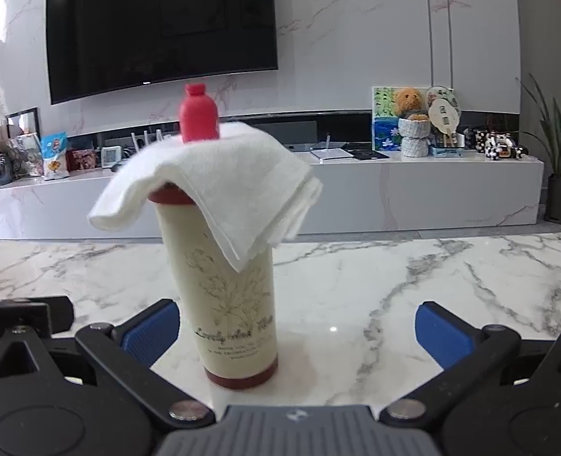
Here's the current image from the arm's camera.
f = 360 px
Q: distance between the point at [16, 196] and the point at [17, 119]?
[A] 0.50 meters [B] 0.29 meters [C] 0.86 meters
[A] 0.50 meters
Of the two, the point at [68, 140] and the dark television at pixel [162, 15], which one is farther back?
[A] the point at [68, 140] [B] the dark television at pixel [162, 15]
[A] the point at [68, 140]
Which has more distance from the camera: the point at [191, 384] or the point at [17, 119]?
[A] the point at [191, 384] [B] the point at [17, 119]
[B] the point at [17, 119]
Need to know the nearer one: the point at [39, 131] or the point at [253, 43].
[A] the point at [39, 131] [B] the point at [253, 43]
[B] the point at [253, 43]
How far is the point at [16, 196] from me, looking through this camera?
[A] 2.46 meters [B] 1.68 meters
[B] 1.68 meters
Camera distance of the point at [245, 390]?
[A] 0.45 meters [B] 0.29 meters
[B] 0.29 meters
